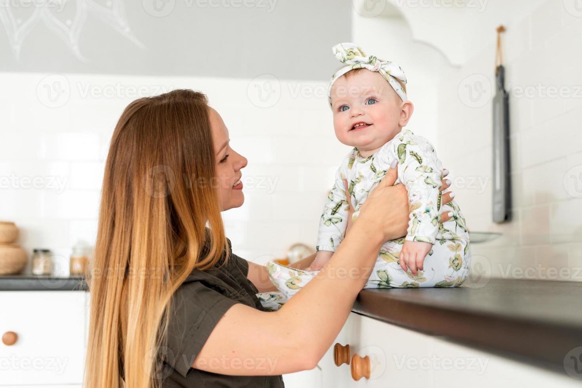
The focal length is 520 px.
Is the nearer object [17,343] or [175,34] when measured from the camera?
[17,343]

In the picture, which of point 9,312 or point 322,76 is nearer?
point 9,312

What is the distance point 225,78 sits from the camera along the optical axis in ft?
6.91

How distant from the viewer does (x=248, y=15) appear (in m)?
2.13

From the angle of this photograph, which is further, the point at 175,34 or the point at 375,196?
the point at 175,34

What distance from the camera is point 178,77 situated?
209cm

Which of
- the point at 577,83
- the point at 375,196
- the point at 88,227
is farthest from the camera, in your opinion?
the point at 88,227

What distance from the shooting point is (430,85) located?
213cm

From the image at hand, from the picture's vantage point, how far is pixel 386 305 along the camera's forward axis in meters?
0.66

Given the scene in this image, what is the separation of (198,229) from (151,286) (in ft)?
0.42

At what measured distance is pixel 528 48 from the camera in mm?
1489

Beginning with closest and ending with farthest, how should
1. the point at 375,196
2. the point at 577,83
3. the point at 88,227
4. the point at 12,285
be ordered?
the point at 375,196
the point at 577,83
the point at 12,285
the point at 88,227

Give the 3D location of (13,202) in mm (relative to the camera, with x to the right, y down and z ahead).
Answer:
(-1075, 33, 2010)

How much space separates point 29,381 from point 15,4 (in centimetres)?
146

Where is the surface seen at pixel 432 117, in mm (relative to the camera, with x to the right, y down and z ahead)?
(579, -313, 2133)

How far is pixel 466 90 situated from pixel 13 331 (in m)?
1.69

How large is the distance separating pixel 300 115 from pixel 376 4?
52cm

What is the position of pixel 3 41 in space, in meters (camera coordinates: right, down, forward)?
(-1.14, -0.60, 2.06)

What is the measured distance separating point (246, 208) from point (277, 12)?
82 centimetres

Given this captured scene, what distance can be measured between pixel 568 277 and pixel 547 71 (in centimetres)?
55

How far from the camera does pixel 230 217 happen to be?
6.72ft

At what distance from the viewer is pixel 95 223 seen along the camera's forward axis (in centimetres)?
202

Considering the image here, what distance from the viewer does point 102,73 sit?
2.08 m
